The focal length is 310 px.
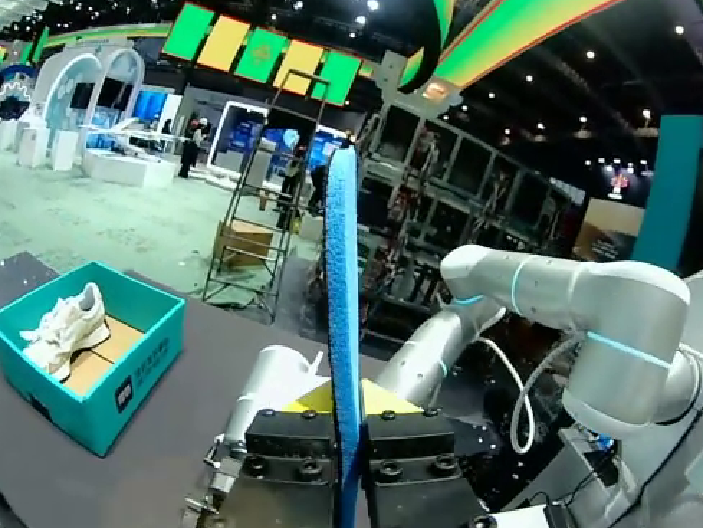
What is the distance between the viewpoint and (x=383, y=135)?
1.997 metres

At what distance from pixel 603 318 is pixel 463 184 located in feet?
6.788

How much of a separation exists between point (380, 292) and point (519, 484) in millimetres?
1743

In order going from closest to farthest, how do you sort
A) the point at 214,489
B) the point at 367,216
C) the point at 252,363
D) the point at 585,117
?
1. the point at 214,489
2. the point at 252,363
3. the point at 367,216
4. the point at 585,117

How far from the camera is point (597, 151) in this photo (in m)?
4.643

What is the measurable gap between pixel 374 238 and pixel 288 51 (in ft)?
18.011

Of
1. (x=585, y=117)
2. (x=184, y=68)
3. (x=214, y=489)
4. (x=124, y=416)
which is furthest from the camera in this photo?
(x=184, y=68)

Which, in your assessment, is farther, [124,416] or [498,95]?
[498,95]

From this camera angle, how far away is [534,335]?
125.74 inches

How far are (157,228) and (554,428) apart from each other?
4.521 metres

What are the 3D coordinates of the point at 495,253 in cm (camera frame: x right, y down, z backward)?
(25.6, -1.9, -50.1)

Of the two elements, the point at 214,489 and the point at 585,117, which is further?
the point at 585,117

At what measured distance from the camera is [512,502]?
0.900 meters

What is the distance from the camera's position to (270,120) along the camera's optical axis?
2.100 meters

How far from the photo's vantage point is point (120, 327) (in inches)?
23.21

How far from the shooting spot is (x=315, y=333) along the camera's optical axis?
2.534 m

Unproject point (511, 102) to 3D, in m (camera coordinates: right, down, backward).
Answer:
(3.271, -3.383, -5.056)

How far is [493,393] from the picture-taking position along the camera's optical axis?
89.01 inches

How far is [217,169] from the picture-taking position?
18.829 ft

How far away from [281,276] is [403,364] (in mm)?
2583

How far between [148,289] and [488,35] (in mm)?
4947

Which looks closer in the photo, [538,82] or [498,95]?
[538,82]

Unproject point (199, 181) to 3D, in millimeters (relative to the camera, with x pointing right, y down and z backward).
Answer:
(-3187, -1716, -5641)
